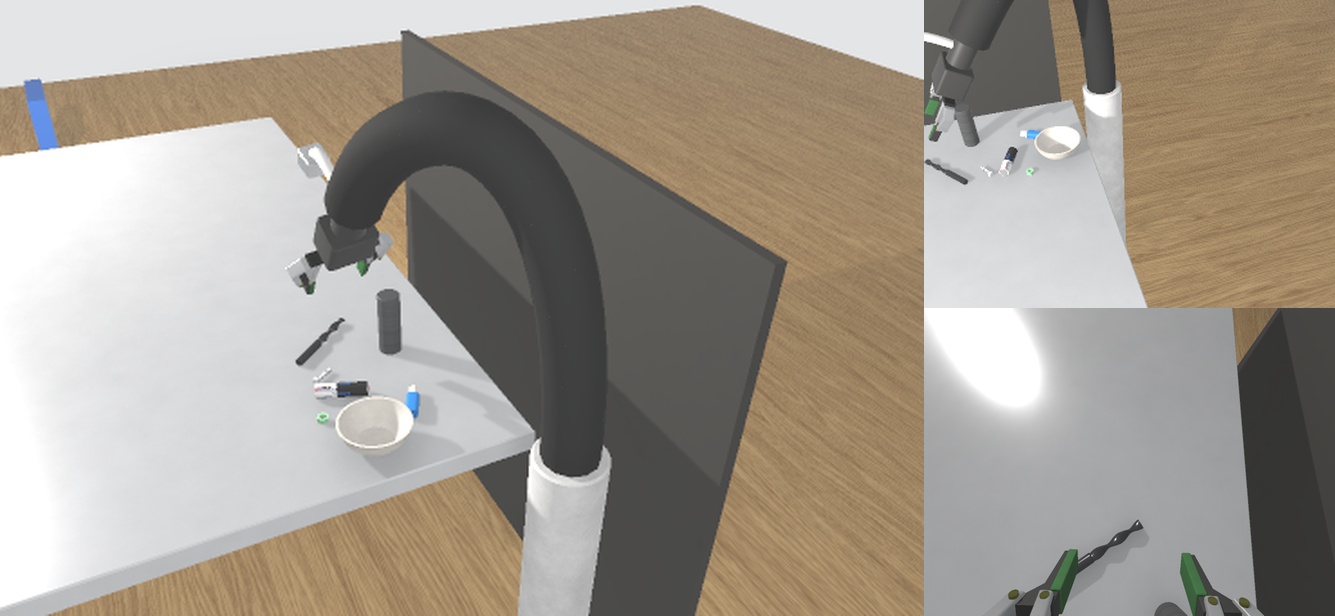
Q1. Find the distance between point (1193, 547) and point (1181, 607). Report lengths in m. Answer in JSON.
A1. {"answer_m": 0.059}

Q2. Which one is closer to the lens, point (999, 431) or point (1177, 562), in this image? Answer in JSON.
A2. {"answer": "point (1177, 562)"}

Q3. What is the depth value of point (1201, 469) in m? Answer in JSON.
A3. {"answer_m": 0.271}

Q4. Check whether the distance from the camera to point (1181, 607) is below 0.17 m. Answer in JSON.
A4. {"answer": false}

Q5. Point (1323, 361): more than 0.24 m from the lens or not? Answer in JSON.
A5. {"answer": true}

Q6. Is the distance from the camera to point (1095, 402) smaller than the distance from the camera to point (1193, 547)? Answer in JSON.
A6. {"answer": false}

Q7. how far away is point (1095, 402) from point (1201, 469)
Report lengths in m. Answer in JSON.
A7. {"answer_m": 0.170}

